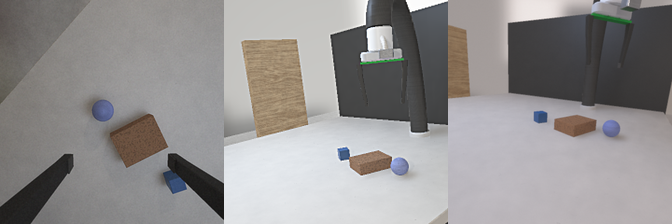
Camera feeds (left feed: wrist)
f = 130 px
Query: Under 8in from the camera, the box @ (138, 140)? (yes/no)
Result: No
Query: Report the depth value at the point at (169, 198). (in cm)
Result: 37.3
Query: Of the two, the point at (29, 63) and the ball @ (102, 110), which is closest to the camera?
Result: ball @ (102, 110)
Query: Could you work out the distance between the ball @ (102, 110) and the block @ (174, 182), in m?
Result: 0.249
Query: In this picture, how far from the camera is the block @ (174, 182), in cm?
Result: 32.7
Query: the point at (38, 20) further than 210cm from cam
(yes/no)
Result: No
